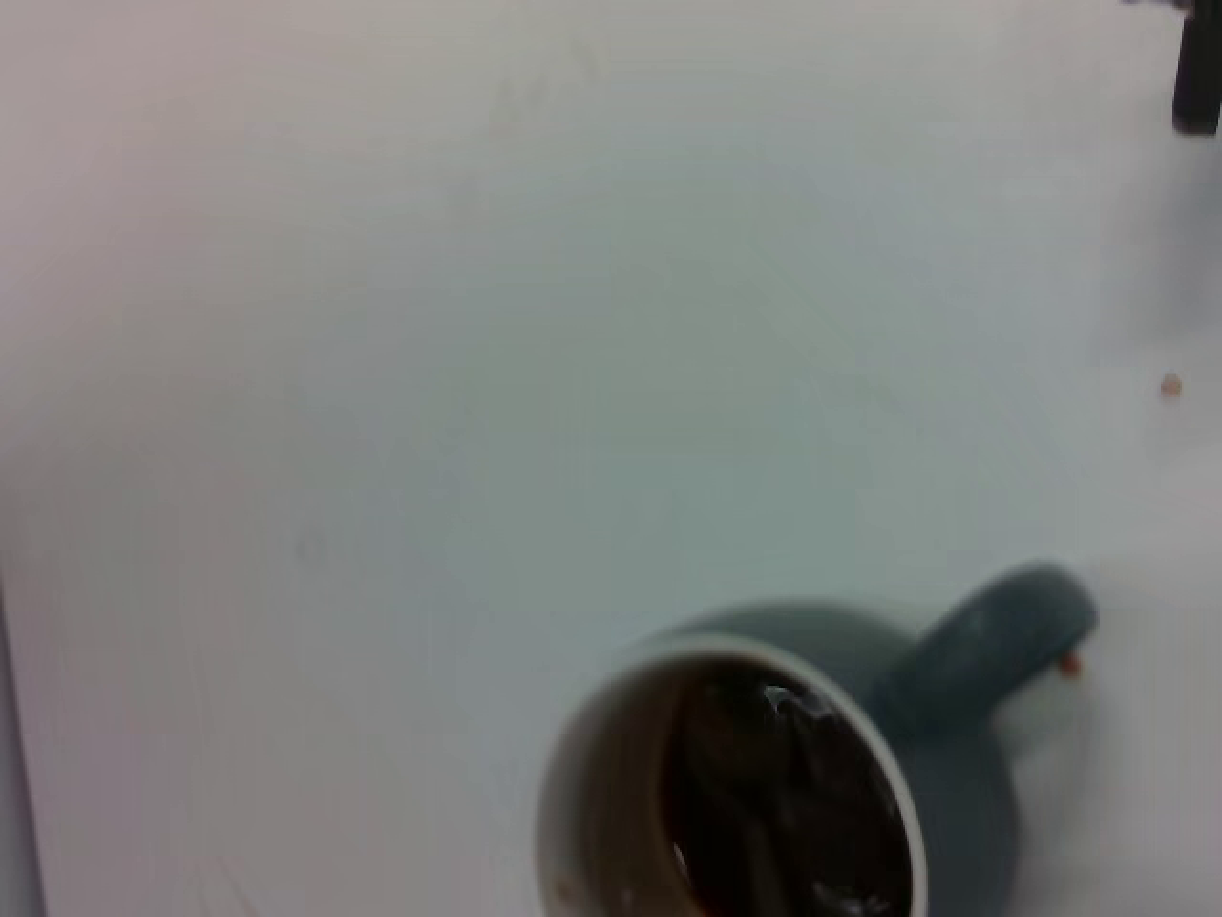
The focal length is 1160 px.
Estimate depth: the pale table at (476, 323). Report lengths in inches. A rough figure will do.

14 in

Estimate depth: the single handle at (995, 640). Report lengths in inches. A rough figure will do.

8 in

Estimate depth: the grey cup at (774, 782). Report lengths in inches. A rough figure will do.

11 in

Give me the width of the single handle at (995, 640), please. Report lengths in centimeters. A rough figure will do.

2 cm

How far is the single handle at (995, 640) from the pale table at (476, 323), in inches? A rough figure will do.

7 in

